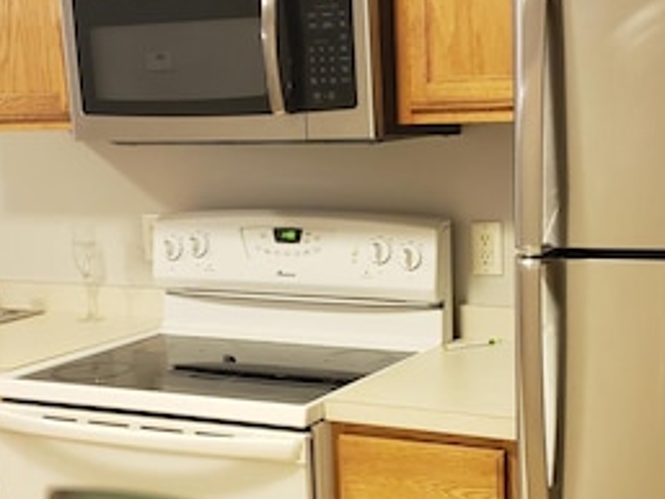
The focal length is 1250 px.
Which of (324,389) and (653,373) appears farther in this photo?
(324,389)

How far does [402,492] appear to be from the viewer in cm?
216

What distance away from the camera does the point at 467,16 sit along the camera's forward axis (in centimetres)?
231

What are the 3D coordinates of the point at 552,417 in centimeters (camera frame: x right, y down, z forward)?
(32, 25, 181)

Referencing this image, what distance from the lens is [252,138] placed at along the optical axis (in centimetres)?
250

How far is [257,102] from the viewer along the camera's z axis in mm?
2458

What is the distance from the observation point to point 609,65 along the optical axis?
5.69 ft

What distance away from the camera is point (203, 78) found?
253 centimetres

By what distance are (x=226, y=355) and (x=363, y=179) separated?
49 centimetres

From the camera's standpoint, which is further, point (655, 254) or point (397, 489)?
point (397, 489)

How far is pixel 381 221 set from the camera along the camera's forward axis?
2675mm

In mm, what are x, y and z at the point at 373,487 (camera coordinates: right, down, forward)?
(74, 424, 2191)

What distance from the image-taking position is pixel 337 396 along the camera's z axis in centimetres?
224

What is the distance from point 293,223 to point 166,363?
1.37 feet

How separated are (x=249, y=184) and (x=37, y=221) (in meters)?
0.68

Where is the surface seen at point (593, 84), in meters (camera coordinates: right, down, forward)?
(0.36, -0.23, 1.75)

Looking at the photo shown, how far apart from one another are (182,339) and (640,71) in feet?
4.89

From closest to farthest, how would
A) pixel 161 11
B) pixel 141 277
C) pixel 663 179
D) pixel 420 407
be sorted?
pixel 663 179 < pixel 420 407 < pixel 161 11 < pixel 141 277

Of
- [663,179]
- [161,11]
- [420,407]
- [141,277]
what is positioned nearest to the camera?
[663,179]

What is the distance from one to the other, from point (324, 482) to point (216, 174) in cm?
101

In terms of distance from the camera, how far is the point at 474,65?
2.32 metres

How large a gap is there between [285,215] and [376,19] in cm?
60
